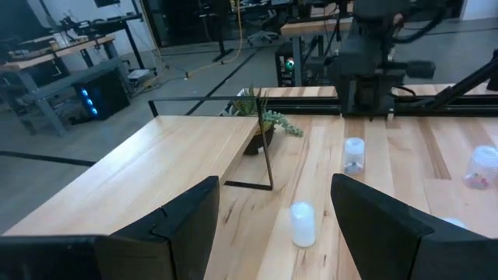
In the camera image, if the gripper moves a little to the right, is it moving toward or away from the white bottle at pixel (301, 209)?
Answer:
Toward
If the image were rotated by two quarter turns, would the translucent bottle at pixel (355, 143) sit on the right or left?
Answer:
Left
